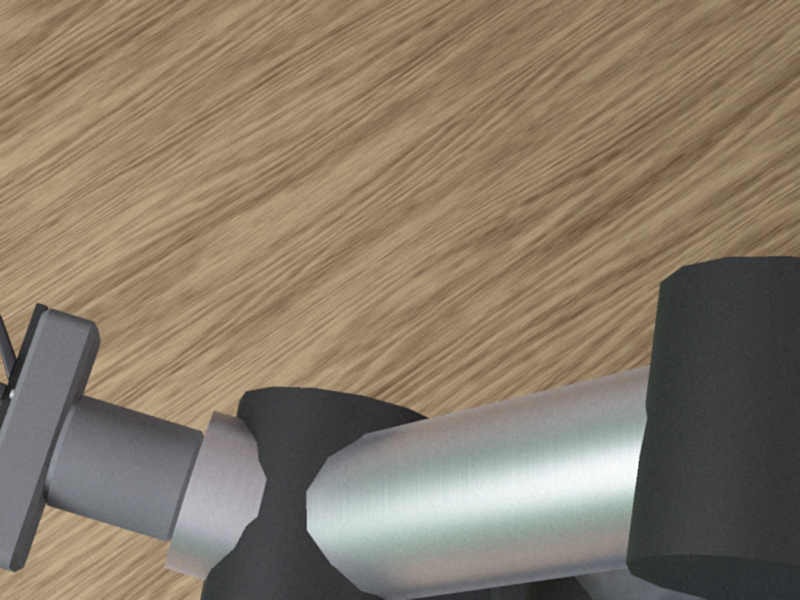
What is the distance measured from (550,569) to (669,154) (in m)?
1.447

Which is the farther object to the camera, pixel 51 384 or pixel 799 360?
pixel 51 384

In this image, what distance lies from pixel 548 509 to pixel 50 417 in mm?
268

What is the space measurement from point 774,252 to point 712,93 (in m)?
0.220

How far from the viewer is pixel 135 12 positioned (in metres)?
2.202

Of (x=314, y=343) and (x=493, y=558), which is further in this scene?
(x=314, y=343)

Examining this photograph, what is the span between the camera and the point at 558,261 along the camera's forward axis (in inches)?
82.57

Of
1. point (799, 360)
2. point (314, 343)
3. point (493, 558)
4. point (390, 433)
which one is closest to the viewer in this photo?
point (799, 360)

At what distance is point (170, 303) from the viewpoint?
208.3cm

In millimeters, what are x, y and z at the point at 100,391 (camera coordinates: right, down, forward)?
(-355, 108, 2050)

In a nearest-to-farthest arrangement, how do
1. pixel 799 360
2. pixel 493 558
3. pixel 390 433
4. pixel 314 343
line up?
pixel 799 360, pixel 493 558, pixel 390 433, pixel 314 343

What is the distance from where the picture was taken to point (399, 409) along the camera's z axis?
2.786 ft

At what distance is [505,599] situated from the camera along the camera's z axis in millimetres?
1084

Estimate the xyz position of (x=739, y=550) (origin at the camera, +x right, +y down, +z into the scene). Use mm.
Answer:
(123, 91, 626)

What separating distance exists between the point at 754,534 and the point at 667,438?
55 millimetres

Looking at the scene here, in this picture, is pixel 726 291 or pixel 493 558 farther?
pixel 493 558

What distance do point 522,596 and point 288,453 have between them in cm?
30.2

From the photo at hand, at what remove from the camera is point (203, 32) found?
2193 mm

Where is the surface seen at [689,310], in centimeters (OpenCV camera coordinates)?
(11.3, 0.4, 67.5)

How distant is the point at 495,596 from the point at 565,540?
373 millimetres

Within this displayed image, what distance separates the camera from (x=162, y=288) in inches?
82.22

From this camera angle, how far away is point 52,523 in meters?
2.002

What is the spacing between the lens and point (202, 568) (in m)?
0.847
